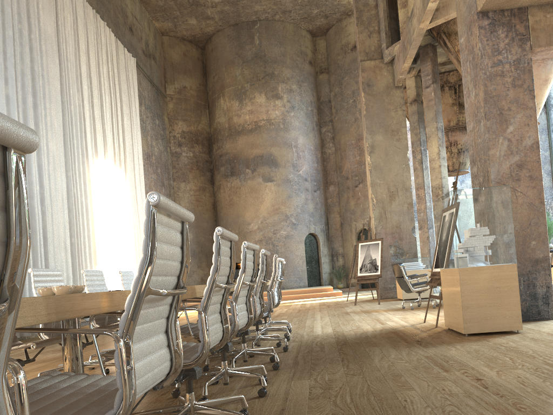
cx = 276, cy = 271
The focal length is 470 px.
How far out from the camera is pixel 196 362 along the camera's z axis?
211cm

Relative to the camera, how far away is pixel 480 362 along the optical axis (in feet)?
11.8

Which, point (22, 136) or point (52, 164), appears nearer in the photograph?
point (22, 136)

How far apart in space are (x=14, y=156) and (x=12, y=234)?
0.12 metres

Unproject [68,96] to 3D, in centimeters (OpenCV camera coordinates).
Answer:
(-501, -423, 1146)

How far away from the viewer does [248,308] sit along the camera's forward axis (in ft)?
11.5

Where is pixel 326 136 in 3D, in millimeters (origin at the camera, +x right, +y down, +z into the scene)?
(2249, -6063, 21371)

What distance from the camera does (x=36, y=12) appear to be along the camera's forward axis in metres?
10.4

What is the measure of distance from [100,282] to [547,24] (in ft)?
20.1

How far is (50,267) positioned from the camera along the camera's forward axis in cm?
995

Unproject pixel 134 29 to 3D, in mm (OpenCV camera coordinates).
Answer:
(-5062, -8646, 16948)

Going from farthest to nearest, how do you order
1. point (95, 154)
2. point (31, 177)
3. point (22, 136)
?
point (95, 154) > point (31, 177) > point (22, 136)

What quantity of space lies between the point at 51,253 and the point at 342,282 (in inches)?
535

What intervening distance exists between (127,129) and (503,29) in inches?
469

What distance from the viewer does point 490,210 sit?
53779 mm

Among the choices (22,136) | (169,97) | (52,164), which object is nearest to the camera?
(22,136)

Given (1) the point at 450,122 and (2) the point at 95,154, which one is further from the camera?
(1) the point at 450,122

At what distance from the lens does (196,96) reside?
21.1 meters

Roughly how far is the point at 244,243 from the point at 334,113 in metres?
19.5

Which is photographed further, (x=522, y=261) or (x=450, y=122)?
(x=450, y=122)

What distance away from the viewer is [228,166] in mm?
20283

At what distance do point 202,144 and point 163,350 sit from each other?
20.6m

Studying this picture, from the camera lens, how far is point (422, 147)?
13711 mm
